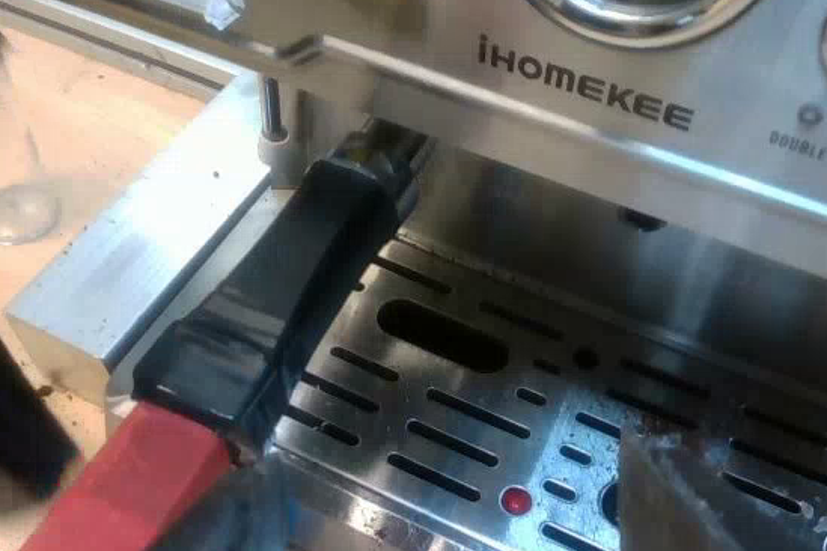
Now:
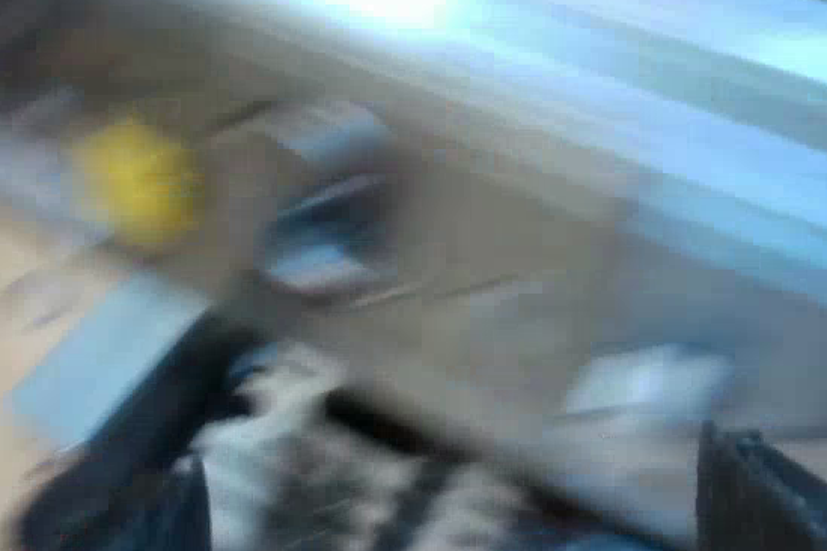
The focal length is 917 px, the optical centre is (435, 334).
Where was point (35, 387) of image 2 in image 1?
[74, 280]
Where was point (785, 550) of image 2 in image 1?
on the gripper
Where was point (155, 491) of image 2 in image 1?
on the gripper
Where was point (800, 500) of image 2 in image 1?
on the gripper
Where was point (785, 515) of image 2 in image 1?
on the gripper
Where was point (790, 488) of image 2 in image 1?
on the gripper
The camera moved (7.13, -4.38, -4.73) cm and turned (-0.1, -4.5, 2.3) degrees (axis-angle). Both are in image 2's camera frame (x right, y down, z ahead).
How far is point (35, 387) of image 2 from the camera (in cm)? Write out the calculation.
Same point in image 1: (74, 280)
Lens distortion: small
Corrected for the turn = (74, 280) rotated by (0.1, 4.5, -2.3) degrees = (153, 293)
Disparity in x = 153 - 35 = 118 px
Pixels from centre = 153 - 435 = -282 px
Depth = (focal length * move right - pixels from centre * move ahead) / disparity = (917 * 7.13 - (-282) * (-4.73)) / 118 = (6538.21 - 1333.86) / 118 = 5204.35 / 118 = 44.1 cm
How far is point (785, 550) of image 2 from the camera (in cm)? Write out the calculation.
Same point in image 1: it moves with the camera, so can't triangulate
Depth: about 9.0 cm
